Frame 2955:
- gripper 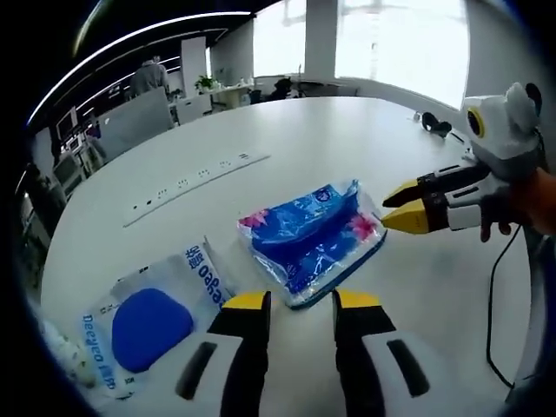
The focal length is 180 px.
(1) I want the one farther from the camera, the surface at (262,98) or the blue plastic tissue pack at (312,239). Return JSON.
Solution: {"estimate": "surface at (262,98)"}
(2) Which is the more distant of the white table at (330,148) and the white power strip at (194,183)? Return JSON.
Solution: {"estimate": "white table"}
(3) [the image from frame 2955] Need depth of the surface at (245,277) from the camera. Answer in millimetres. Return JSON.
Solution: {"estimate_mm": 160}
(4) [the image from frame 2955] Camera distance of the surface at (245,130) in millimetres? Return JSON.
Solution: {"estimate_mm": 461}
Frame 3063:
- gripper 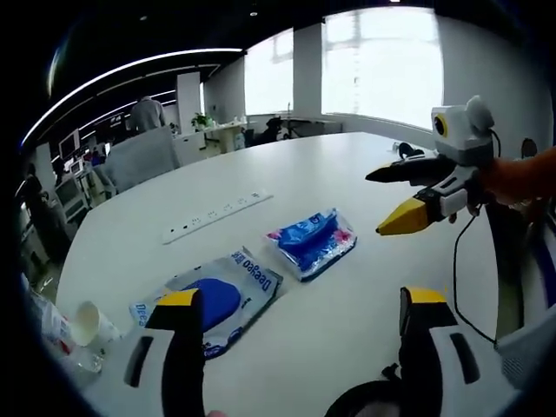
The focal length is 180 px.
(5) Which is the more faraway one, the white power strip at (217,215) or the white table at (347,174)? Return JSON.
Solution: {"estimate": "white table"}
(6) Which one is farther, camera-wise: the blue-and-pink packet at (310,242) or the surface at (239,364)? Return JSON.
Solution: {"estimate": "blue-and-pink packet at (310,242)"}
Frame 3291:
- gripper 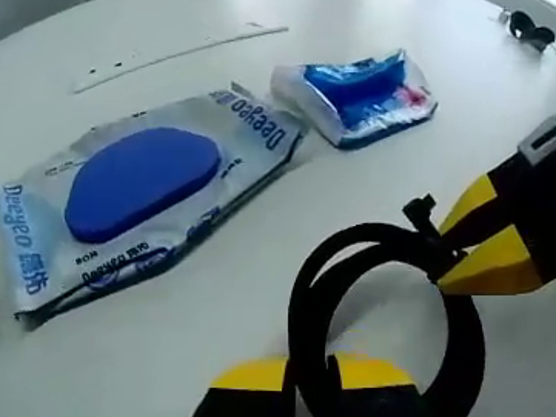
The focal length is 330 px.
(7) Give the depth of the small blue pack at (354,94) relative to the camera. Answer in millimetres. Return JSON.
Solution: {"estimate_mm": 260}
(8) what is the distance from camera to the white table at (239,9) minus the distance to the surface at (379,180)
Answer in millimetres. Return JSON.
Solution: {"estimate_mm": 251}
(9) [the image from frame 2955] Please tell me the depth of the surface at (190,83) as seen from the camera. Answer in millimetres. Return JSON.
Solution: {"estimate_mm": 3435}
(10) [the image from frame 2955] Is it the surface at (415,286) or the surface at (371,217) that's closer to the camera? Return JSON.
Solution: {"estimate": "surface at (415,286)"}
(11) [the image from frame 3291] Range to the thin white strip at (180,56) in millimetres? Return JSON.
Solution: {"estimate_mm": 341}
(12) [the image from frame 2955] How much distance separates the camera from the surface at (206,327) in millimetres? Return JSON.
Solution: {"estimate_mm": 114}
